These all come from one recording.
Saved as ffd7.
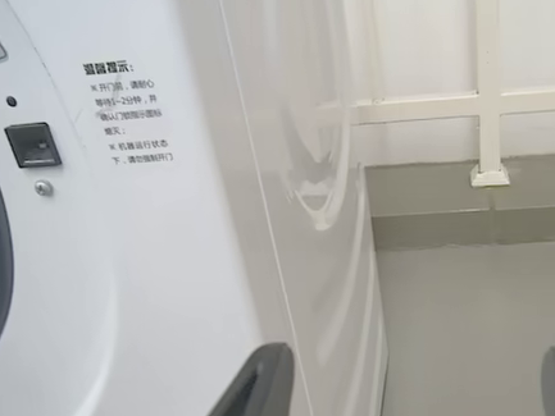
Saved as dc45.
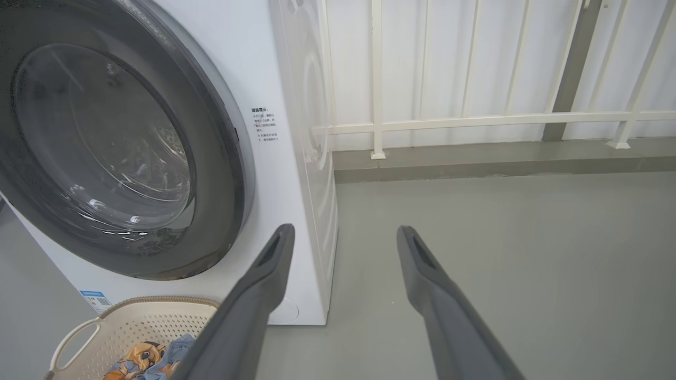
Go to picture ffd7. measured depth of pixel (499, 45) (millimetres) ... 1023
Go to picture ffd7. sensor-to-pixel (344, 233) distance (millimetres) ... 578
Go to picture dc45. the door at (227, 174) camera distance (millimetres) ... 343
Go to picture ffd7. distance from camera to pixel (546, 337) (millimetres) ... 803
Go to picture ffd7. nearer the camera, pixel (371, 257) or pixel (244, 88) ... pixel (244, 88)
